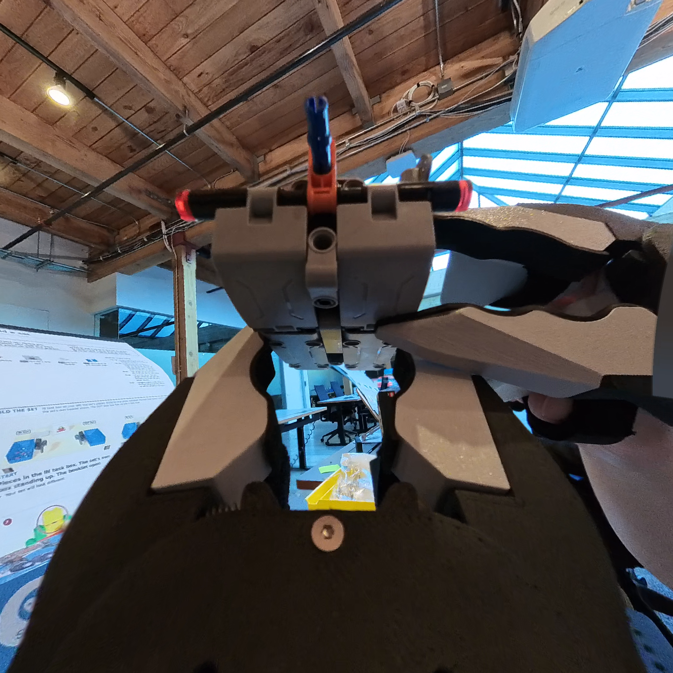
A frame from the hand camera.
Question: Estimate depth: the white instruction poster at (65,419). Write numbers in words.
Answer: forty centimetres

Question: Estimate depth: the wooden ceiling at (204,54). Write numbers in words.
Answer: two hundred three centimetres

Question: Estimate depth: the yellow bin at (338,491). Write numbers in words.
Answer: sixty-seven centimetres

